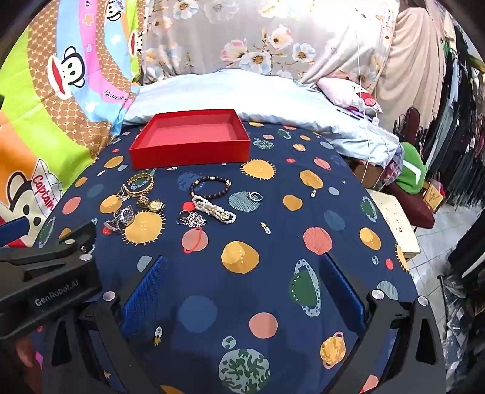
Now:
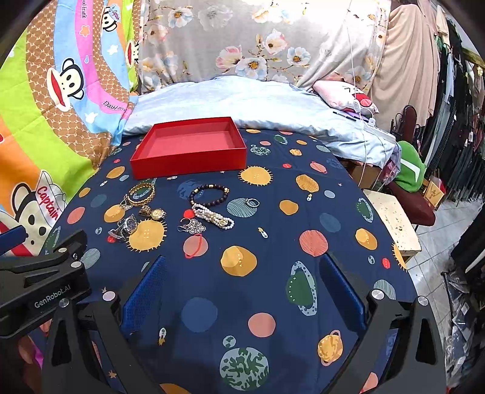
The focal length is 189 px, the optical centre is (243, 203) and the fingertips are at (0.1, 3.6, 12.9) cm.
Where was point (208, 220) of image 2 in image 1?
[208, 213]
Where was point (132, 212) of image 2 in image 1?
[129, 202]
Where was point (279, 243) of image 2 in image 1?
[282, 240]
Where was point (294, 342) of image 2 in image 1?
[296, 343]
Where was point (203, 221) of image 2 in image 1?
[203, 214]
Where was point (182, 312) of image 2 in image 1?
[179, 310]
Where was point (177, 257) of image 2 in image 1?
[175, 252]
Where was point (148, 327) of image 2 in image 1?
[146, 327]
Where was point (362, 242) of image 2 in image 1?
[366, 242]
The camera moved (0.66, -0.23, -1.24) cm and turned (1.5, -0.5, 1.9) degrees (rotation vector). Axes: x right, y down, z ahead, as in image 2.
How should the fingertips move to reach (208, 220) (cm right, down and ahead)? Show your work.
Same point in image 1: (208, 213)
Lens distortion: small
With the camera's turn undone = (208, 213) rotated by (-1.5, 0.5, -1.9) degrees = (210, 219)
Disparity in x = 210 - 208 = 2 px, too small to triangulate
Depth by eye ≈ 28.2 cm
Right of the camera ≈ -5.4 cm
Down from the camera ≈ 2.5 cm
From the fingertips = (right, down, depth) - fingertips = (-5.4, 2.5, 28.2) - (0.1, 3.6, 12.9) = (-5.5, -1.1, 15.3) cm
Would closing now pinch that exact spot? no
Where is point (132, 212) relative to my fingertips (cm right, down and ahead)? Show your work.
Same point in image 1: (129, 202)
Lens distortion: too large to triangulate
Depth by eye ≈ 28.8 cm
Right of the camera ≈ -19.5 cm
Down from the camera ≈ 1.4 cm
From the fingertips = (right, down, depth) - fingertips = (-19.5, 1.4, 28.8) - (0.1, 3.6, 12.9) = (-19.6, -2.2, 15.9) cm
Would closing now pinch that exact spot? no
